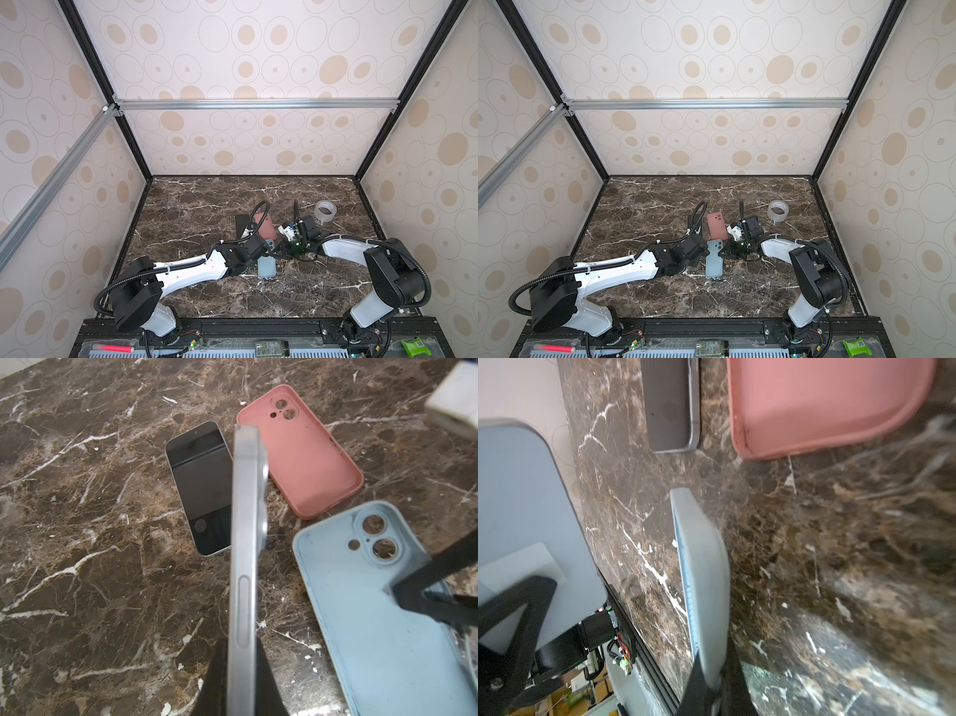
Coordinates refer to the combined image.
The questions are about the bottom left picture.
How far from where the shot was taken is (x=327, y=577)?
7.05 inches

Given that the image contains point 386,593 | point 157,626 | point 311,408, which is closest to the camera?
point 386,593

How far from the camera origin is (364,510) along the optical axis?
18.5 cm

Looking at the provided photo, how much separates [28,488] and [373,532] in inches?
16.85

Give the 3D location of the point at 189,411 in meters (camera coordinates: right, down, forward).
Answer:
(-0.067, -0.155, 0.265)

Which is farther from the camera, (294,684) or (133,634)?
(133,634)

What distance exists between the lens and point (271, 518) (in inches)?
8.32

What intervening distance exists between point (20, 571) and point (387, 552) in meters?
0.403

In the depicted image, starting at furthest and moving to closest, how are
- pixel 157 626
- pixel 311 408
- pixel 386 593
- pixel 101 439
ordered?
pixel 101 439
pixel 311 408
pixel 157 626
pixel 386 593

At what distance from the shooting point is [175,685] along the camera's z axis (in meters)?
0.185

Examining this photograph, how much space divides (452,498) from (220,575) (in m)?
0.231

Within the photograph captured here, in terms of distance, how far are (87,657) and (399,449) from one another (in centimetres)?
37.9

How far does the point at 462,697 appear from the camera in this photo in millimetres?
151

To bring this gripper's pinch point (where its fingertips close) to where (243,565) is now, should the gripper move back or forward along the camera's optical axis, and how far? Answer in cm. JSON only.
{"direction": "back", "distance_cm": 3.9}

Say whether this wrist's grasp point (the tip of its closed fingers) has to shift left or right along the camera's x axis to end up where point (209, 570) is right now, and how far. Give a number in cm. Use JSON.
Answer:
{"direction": "left", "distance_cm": 2.9}

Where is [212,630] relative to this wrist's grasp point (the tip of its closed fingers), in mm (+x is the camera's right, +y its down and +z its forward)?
(-23, 33, 98)

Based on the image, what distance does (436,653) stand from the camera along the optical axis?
0.521 feet

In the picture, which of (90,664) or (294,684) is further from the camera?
(90,664)

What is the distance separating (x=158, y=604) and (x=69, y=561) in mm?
128

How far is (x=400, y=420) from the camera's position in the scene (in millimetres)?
218

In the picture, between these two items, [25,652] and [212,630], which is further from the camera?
[25,652]

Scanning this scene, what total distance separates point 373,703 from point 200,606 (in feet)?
0.525

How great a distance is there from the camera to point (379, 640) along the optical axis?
165 millimetres

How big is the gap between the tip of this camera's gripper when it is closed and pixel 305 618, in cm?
11.0

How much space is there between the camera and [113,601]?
21.4 centimetres

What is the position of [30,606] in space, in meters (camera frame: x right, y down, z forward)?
(-0.240, 0.076, 0.227)

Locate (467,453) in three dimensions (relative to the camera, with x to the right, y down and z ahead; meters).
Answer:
(0.223, -0.076, 0.199)
